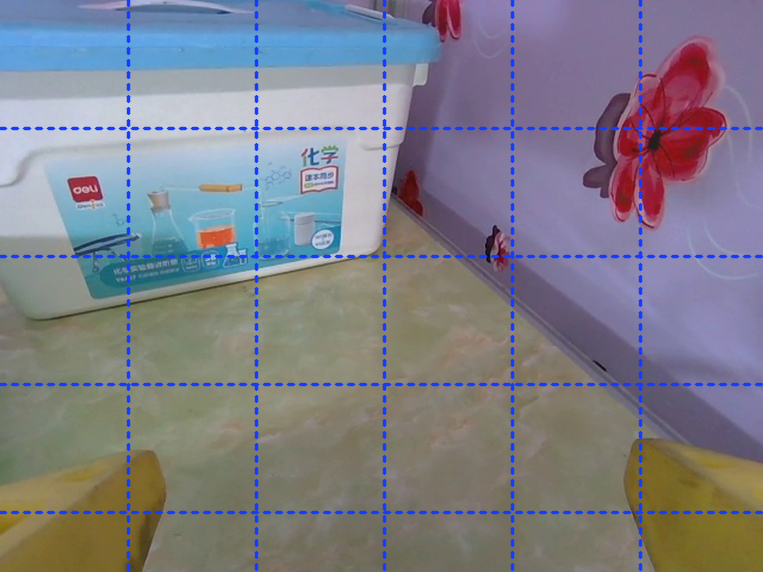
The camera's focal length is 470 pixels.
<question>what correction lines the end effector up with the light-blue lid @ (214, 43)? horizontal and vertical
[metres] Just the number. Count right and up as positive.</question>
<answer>[-0.092, 0.087]</answer>
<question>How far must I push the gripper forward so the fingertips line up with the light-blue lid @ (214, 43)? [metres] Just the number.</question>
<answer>0.208</answer>
